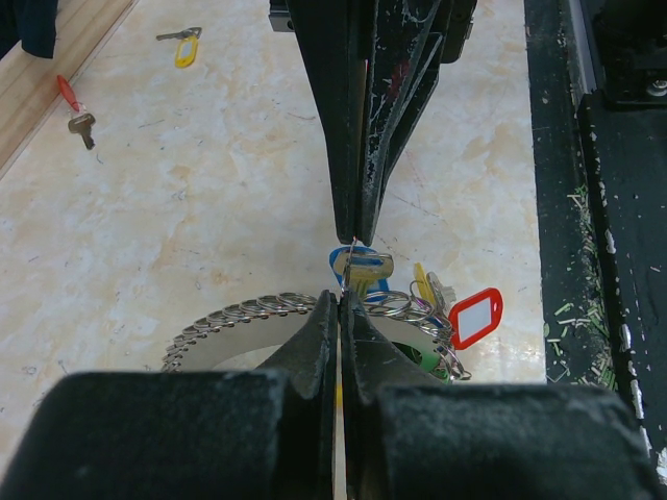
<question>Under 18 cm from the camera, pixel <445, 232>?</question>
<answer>No.</answer>
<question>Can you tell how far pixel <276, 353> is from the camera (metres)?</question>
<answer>0.091 m.</answer>
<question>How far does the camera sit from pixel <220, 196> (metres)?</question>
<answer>0.316 m.</answer>
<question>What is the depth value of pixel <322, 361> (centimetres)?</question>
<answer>8.6 cm.</answer>
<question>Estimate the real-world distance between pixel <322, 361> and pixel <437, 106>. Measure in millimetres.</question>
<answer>306 mm.</answer>
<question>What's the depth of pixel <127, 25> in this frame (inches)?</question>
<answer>18.7 in.</answer>
